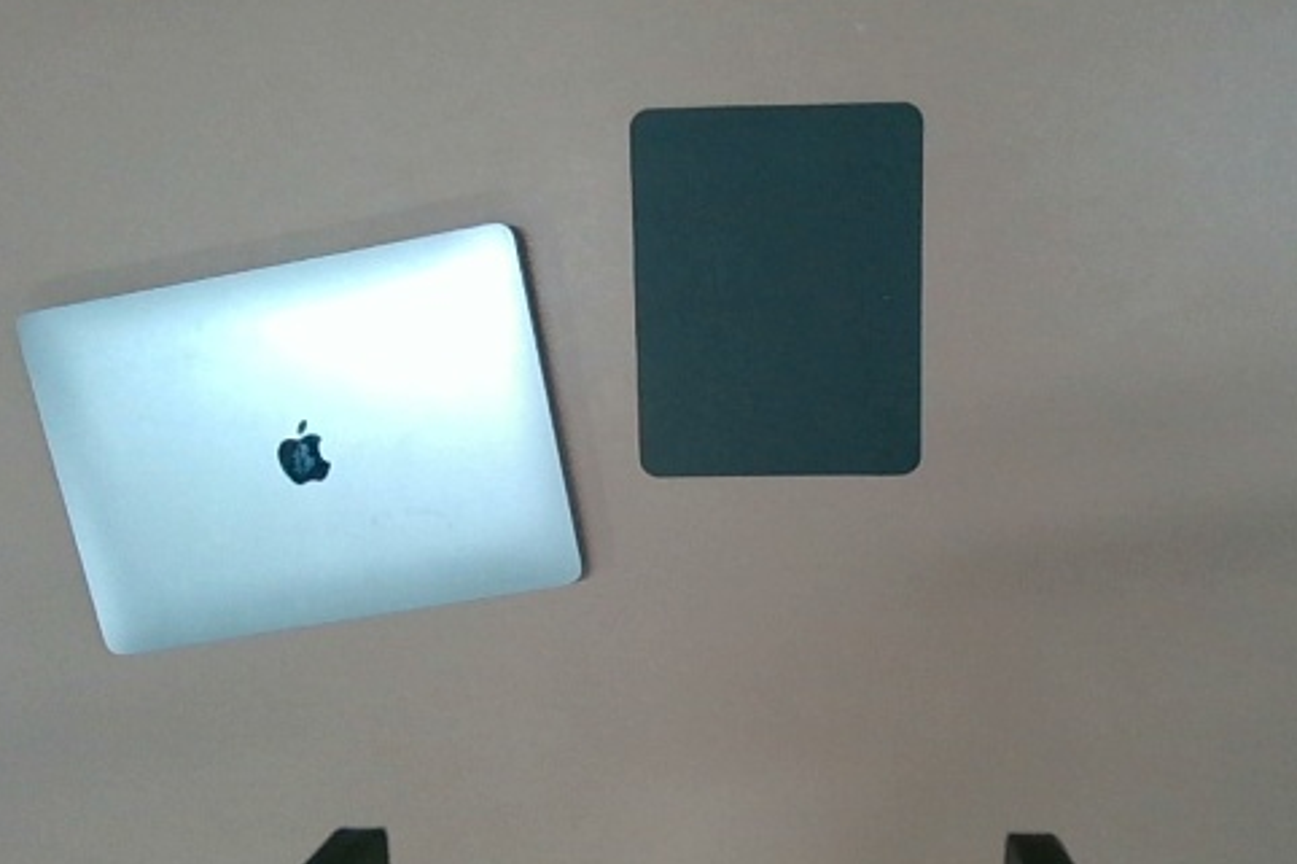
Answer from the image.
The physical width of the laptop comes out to 21.3 cm.
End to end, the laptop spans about 30.5 cm.
